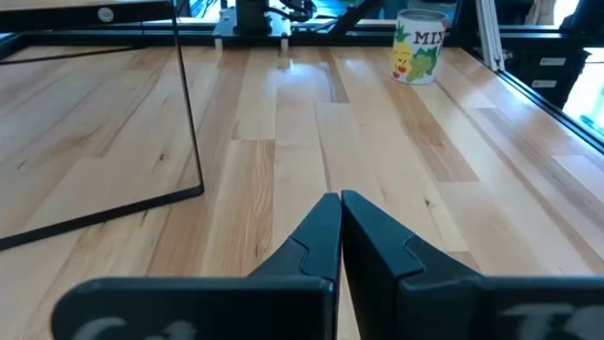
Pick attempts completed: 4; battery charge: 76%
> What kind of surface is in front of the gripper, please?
A light wooden tabletop
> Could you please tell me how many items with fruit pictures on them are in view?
Just one
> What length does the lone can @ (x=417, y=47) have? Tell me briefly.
Estimated 9.8 cm.
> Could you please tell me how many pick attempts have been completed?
4 pick attempts have been completed.
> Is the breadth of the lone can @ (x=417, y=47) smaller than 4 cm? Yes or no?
No
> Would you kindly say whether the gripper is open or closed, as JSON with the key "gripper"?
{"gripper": "closed"}
